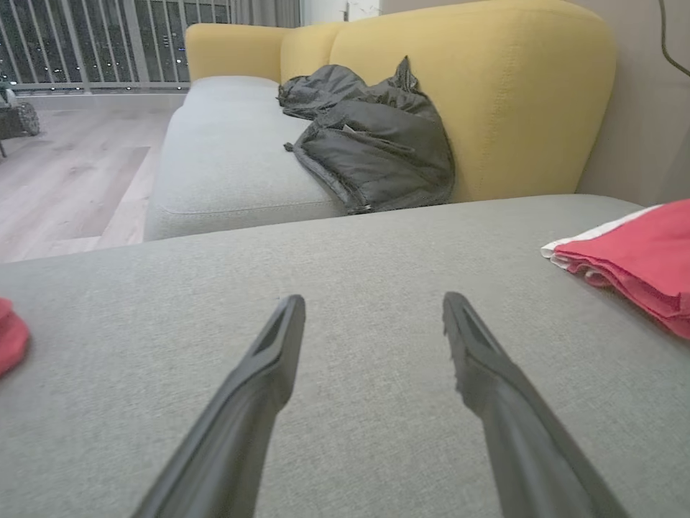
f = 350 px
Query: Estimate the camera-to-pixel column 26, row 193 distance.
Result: About 1442 millimeters
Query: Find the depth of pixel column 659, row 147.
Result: About 603 millimeters
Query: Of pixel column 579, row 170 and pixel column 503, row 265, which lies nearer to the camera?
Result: Pixel column 503, row 265
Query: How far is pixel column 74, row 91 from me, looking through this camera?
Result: About 3006 millimeters
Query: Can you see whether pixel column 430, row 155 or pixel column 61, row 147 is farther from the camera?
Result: Pixel column 61, row 147
